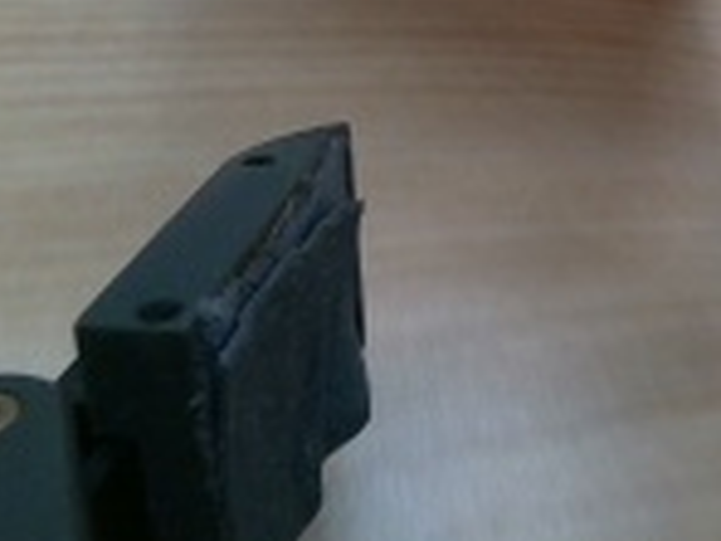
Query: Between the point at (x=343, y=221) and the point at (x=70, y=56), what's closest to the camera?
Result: The point at (x=343, y=221)
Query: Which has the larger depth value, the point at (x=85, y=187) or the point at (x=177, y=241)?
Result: The point at (x=85, y=187)
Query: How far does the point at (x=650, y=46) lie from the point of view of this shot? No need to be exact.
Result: 15 cm
